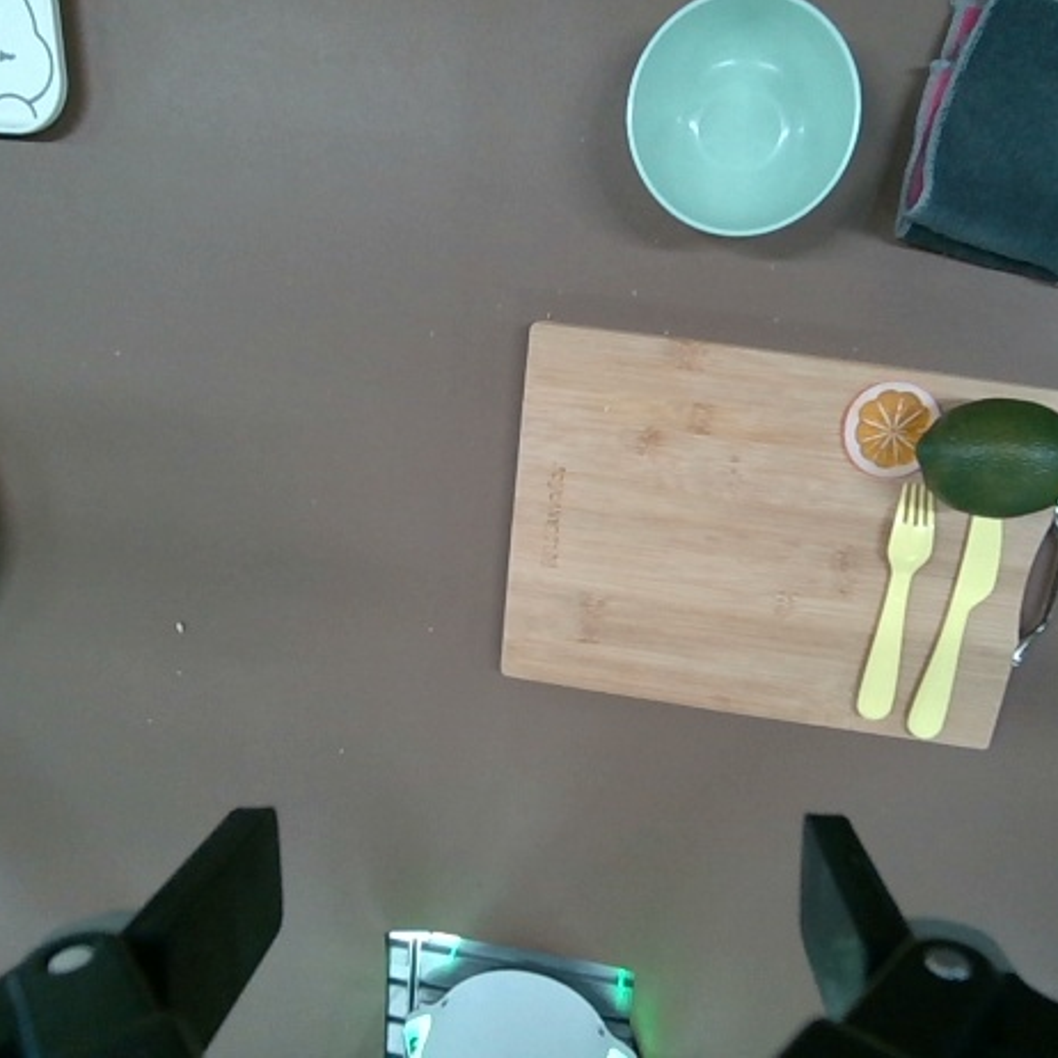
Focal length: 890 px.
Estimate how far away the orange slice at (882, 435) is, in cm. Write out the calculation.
Real size: about 5.6 cm
Edges: (868, 473), (903, 384)
Size in the image = sqrt((903 - 868)^2 + (473 - 384)^2) = 96 px
Depth = focal length * real size / size in the image = 890 * 5.6 / 96 = 51.9 cm
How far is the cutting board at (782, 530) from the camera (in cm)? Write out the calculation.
Real size: about 23.7 cm
Edges: (756, 716), (807, 358)
Size in the image = sqrt((807 - 756)^2 + (716 - 358)^2) = 362 px
Depth = focal length * real size / size in the image = 890 * 23.7 / 362 = 58.3 cm
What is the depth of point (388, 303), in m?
0.557
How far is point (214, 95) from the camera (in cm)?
53.5
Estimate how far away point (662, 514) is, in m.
0.559
